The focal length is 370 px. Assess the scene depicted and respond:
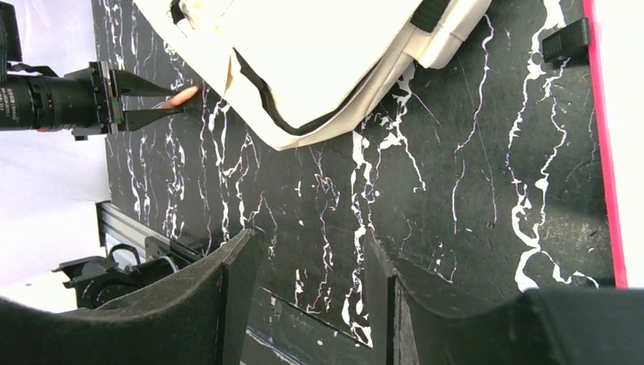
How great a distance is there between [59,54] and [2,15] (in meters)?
0.354

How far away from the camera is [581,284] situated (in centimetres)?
21.8

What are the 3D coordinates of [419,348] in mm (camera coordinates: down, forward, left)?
(29, 62, -17)

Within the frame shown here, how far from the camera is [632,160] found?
0.161m

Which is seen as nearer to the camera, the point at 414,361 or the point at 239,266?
the point at 414,361

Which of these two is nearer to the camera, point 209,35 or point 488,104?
point 488,104

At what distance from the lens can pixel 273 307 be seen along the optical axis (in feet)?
1.390

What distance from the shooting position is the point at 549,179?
0.732 feet

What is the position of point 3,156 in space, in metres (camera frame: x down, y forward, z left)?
(-0.043, 0.625, 0.537)

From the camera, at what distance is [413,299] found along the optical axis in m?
0.075

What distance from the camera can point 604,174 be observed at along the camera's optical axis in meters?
0.178

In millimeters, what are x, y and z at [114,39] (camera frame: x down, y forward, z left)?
(-228, 598, 332)

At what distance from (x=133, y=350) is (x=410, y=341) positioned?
0.047m

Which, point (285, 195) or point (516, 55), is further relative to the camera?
point (285, 195)

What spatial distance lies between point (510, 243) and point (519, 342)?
0.233m

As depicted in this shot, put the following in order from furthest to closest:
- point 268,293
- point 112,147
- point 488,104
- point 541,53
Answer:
point 112,147 → point 268,293 → point 488,104 → point 541,53

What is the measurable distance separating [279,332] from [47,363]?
415mm

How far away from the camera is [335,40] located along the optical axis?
0.221 m

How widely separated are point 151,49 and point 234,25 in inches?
11.71

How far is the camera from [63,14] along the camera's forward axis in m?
0.648

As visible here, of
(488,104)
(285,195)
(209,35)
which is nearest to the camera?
(488,104)

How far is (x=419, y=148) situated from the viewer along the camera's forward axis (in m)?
0.277

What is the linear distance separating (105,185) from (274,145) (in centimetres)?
60.7
